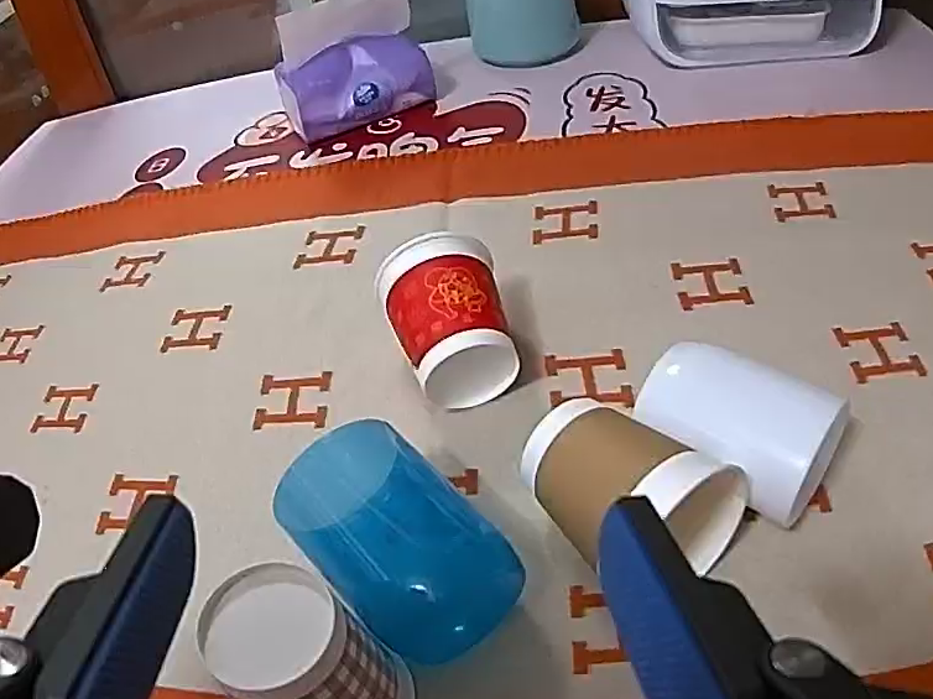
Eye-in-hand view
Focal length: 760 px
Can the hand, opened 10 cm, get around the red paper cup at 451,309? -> Yes.
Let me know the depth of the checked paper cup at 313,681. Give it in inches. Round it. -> ~9 in.
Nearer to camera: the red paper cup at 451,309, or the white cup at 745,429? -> The white cup.
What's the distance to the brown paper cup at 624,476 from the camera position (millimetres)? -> ~284 mm.
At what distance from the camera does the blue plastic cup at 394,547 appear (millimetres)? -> ~292 mm.
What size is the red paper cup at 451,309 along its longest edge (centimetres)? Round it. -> ~10 cm.
